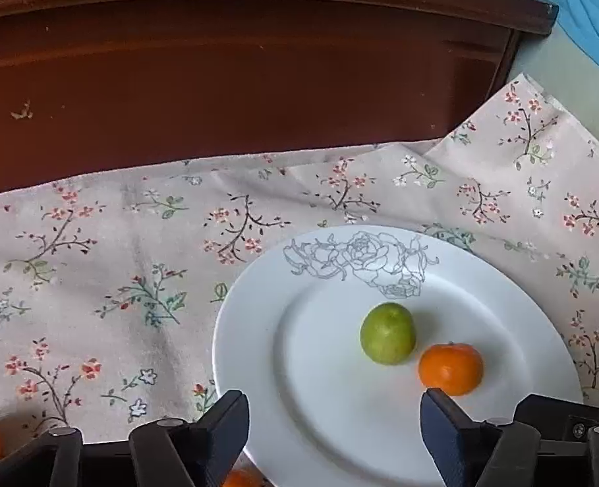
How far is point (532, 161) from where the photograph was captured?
14.92 inches

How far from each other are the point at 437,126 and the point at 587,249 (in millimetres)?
165

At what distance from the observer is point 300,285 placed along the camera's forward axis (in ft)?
0.92

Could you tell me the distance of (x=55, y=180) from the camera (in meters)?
0.31

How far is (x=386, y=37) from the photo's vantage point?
1.088 feet

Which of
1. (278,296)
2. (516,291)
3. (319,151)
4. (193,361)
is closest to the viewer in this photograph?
(193,361)

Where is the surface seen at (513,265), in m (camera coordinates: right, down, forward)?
(0.152, 0.014, 0.329)

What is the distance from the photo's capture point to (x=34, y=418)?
20.4cm

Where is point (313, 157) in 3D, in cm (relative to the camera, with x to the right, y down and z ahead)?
(1.1, -6.8, 38.3)

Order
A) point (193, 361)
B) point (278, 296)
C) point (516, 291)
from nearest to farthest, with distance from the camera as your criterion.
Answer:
1. point (193, 361)
2. point (278, 296)
3. point (516, 291)

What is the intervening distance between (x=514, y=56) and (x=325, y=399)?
351 mm

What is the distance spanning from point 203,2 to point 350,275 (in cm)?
19.0

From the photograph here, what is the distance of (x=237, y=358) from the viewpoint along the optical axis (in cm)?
23.1

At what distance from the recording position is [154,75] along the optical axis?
29.3 cm

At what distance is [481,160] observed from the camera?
40.3 centimetres

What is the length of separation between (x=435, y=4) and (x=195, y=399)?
0.961ft

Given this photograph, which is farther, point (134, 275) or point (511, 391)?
point (134, 275)

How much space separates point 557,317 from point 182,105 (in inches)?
11.61

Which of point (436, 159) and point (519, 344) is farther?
point (436, 159)

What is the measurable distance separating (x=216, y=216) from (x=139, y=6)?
0.14 m

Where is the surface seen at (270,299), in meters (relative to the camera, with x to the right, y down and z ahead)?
(-0.016, 0.030, 0.267)

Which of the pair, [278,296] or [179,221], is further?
[179,221]

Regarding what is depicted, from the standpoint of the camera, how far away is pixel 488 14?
325 mm
